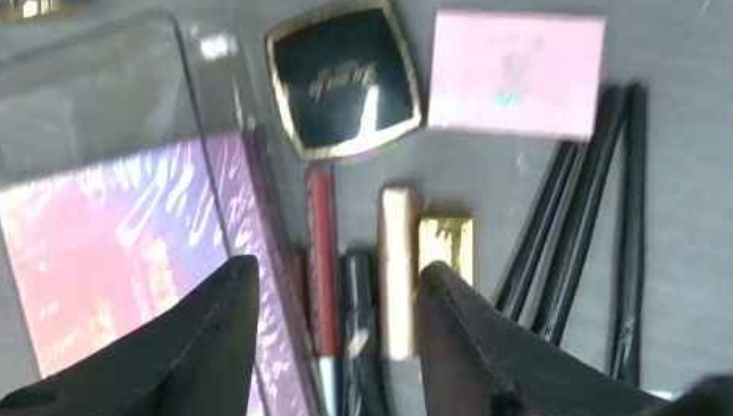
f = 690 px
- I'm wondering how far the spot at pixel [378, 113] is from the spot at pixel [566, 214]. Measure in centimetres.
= 9.7
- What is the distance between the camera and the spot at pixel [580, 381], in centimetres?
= 8.1
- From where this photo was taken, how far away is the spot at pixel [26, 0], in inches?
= 11.7
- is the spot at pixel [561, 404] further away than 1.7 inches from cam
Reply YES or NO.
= YES
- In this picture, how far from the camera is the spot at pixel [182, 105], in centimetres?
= 34.4
